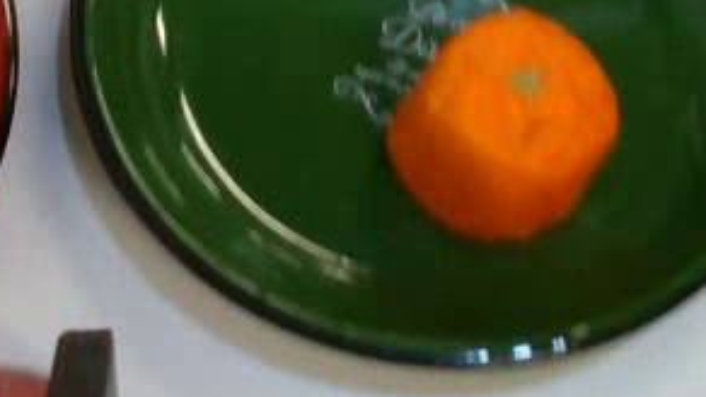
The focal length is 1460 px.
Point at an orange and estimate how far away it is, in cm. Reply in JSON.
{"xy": [499, 136], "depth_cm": 41.0}
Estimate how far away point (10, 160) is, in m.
0.464
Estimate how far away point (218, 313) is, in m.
0.442
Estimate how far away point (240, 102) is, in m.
0.465
